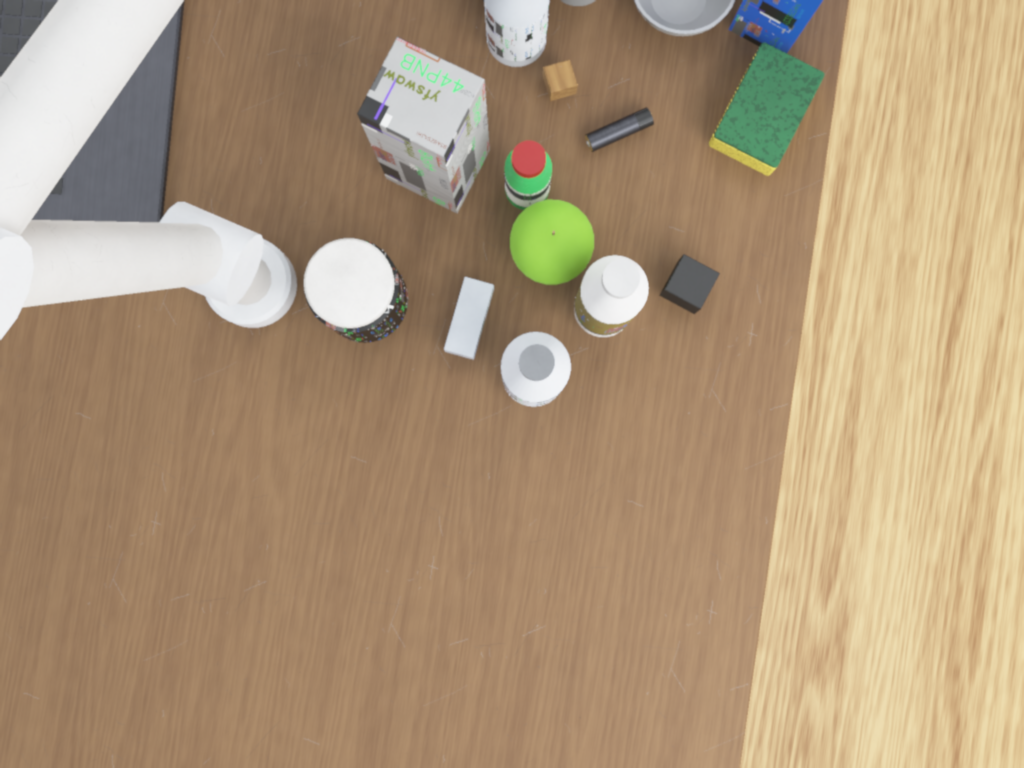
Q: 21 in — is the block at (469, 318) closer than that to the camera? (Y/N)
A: N.
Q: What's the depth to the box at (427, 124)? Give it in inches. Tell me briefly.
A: The depth of the box at (427, 124) is 33.3 in.
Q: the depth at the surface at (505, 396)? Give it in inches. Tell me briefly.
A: Seen from the camera, the surface at (505, 396) lies at a depth of 40.7 in.
